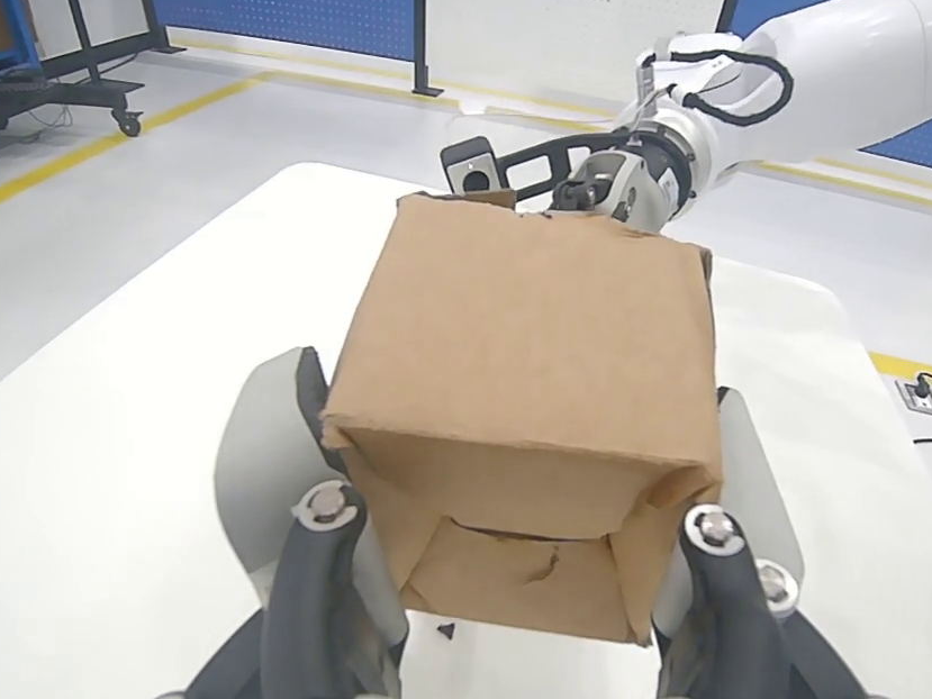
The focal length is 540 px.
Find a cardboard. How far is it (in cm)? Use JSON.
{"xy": [521, 415], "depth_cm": 9.2}
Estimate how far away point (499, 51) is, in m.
2.706
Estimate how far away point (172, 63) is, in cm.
277.4
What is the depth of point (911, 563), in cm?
31.6
